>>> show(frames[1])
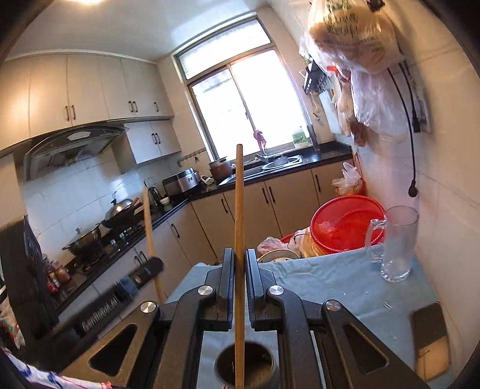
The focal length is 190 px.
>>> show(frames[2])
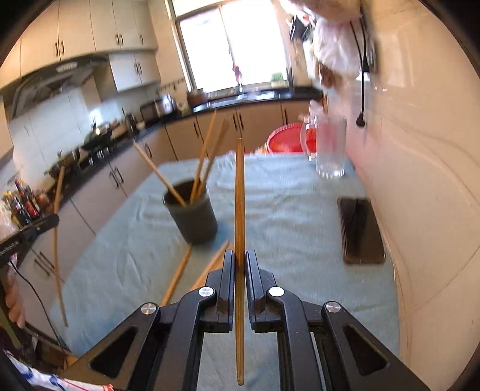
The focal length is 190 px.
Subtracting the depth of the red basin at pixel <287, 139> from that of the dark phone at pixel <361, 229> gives -0.63 metres.
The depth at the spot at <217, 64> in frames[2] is 1.59 metres.
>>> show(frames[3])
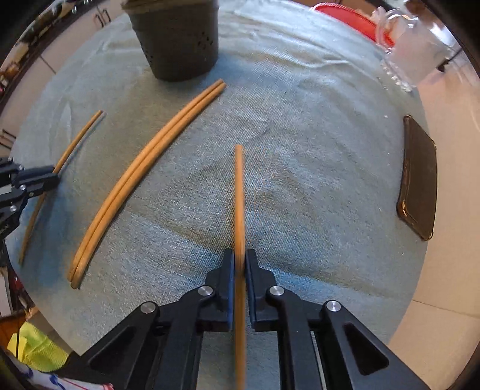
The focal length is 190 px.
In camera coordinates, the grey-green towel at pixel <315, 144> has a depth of 0.14 metres.
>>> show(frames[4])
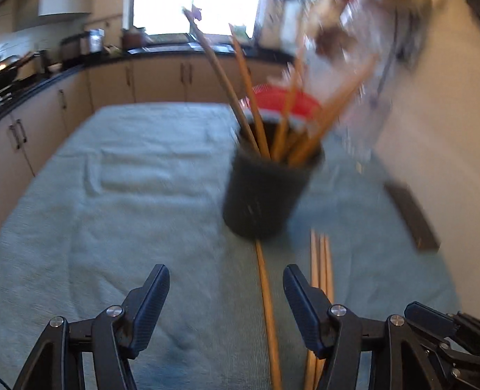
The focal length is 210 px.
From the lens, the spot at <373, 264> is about 0.22 metres away.
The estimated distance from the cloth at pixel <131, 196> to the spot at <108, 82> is 1.40 metres.
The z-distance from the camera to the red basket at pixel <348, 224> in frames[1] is 0.75 metres.
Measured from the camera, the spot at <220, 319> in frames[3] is 0.07 metres away.
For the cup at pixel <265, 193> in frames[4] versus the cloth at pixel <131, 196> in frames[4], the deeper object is the cloth.
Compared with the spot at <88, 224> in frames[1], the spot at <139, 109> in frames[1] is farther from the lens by 0.25 metres.
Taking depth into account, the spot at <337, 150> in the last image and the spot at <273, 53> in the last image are 1.38 metres apart.
